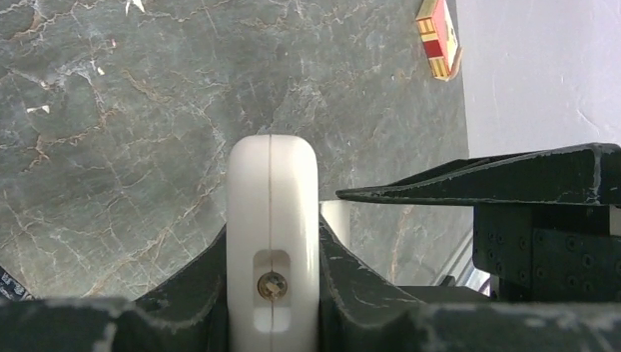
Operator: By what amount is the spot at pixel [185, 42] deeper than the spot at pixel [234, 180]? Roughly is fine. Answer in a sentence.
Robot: From the camera, the spot at pixel [185, 42] is more distant than the spot at pixel [234, 180] by 16 cm.
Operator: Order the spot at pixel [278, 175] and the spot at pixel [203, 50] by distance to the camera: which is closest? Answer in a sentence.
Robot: Between the spot at pixel [278, 175] and the spot at pixel [203, 50], the lens is nearest to the spot at pixel [278, 175].
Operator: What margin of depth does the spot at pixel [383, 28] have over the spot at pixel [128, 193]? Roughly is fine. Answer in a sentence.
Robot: Along the optical axis, the spot at pixel [383, 28] is offset behind the spot at pixel [128, 193] by 24 cm.
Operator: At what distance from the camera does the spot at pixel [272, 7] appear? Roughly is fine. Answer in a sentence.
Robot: In camera coordinates, the spot at pixel [272, 7] has a depth of 29 cm.
